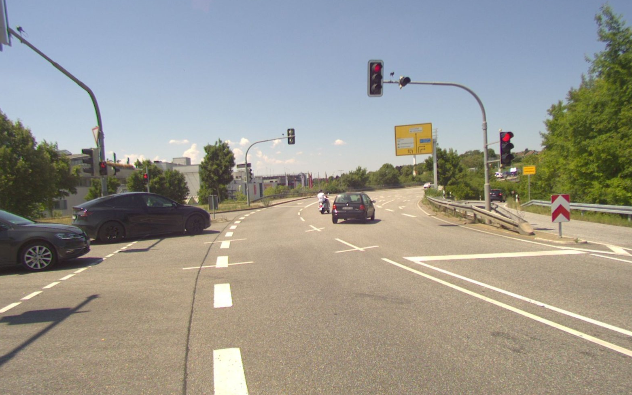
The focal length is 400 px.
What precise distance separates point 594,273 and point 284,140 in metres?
30.7

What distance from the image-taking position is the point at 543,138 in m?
35.9

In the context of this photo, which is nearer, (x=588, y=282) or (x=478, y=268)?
(x=588, y=282)

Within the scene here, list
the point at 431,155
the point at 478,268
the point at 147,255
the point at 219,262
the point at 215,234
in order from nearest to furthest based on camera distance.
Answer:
the point at 478,268
the point at 219,262
the point at 147,255
the point at 215,234
the point at 431,155

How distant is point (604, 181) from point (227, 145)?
40033mm

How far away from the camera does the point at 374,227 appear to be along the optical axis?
18.8 m

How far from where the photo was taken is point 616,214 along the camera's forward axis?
17629mm

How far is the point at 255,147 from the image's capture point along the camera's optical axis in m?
36.4

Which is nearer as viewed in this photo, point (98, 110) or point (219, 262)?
point (219, 262)

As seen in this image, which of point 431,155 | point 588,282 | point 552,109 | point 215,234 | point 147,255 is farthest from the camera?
point 431,155

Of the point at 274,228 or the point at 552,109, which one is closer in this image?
the point at 274,228

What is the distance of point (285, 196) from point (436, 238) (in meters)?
61.5

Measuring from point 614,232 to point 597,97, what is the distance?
13.7 meters

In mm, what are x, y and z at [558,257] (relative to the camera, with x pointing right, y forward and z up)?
(5489, 9276, -1318)

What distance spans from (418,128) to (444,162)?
39.4 feet

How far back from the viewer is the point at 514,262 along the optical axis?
28.2 feet

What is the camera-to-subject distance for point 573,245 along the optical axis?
435 inches

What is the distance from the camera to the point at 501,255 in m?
9.51

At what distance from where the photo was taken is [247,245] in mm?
12569

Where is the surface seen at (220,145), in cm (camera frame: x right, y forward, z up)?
(-1209, 5057, 643)

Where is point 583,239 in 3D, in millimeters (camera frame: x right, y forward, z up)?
(8341, 12783, -1269)

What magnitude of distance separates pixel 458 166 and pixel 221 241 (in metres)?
49.7

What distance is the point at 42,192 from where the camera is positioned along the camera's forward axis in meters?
31.3
